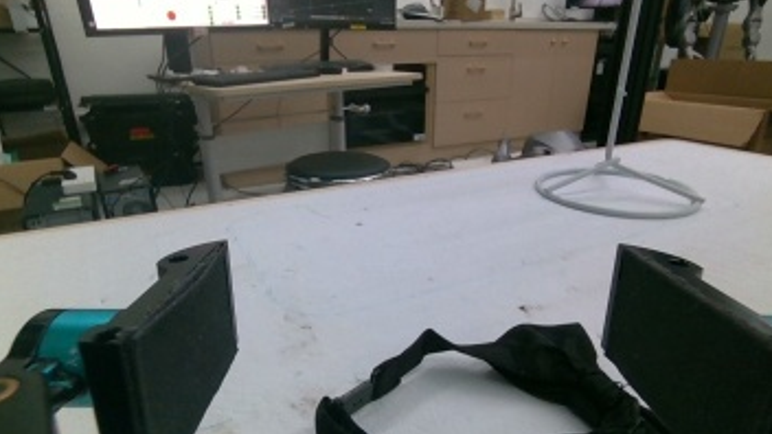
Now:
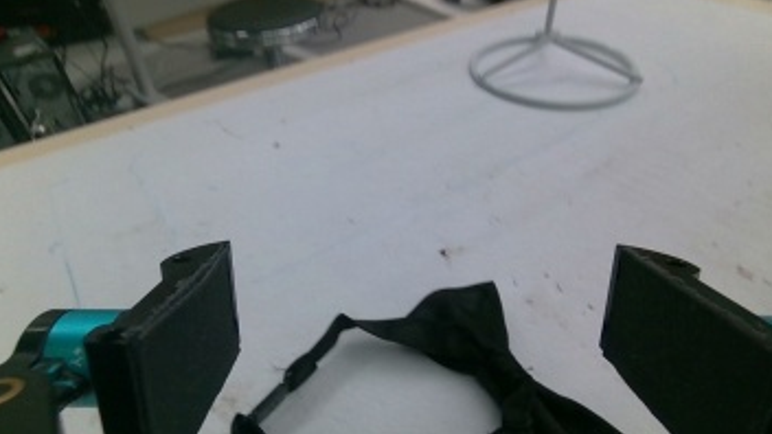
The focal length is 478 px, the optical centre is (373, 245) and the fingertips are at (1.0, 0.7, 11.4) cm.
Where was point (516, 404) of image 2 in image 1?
[619, 414]
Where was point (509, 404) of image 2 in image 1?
[611, 416]
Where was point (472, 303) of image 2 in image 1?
[560, 336]
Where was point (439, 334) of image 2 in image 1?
[528, 355]
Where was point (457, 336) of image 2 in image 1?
[547, 359]
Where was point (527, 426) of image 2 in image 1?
[638, 424]
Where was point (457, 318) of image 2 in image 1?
[546, 342]
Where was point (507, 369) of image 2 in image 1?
[603, 388]
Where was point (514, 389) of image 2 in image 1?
[615, 406]
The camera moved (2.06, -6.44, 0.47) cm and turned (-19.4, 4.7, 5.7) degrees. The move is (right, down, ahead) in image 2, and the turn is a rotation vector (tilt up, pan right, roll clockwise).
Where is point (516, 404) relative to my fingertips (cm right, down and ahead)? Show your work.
Same point in image 1: (619, 414)
Lens distortion: small
Corrected for the turn = (619, 414) rotated by (19.4, -4.7, -5.7) degrees = (567, 222)
Disparity in y = 222 - 404 = -182 px
Pixels from centre = 222 - 245 = -23 px
Depth = (focal length * move down - pixels from centre * move ahead) / disparity = (478 * (-6.44) - (-23) * 0.47) / (-182) = (-3078.32 - (-10.81)) / (-182) = -3067.51 / (-182) = 16.9 cm
Right of the camera = (x - centre x) * depth / focal length = (516 - 373) * 16.9 / 478 = 5.1 cm
Down from the camera = (y - centre y) * depth / focal length = (404 - 245) * 16.9 / 478 = 5.6 cm
Offset = (right, down, depth) - fingertips = (5.1, 5.6, 16.9) - (1.0, 0.7, 11.4) = (4.1, 4.9, 5.5) cm
If I closed now, would that point be between the fingertips? no
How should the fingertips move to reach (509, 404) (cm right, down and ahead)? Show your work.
Same point in image 1: (611, 416)
Lens distortion: small
Corrected for the turn = (611, 416) rotated by (19.4, -4.7, -5.7) degrees = (560, 225)
Disparity in y = 225 - 404 = -179 px
Pixels from centre = 225 - 245 = -20 px
Depth = (focal length * move down - pixels from centre * move ahead) / disparity = (478 * (-6.44) - (-20) * 0.47) / (-179) = (-3078.32 - (-9.4)) / (-179) = -3068.92 / (-179) = 17.1 cm
Right of the camera = (x - centre x) * depth / focal length = (509 - 373) * 17.1 / 478 = 4.9 cm
Down from the camera = (y - centre y) * depth / focal length = (404 - 245) * 17.1 / 478 = 5.7 cm
Offset = (right, down, depth) - fingertips = (4.9, 5.7, 17.1) - (1.0, 0.7, 11.4) = (3.9, 5.0, 5.7) cm
If I closed now, would that point be between the fingertips? no
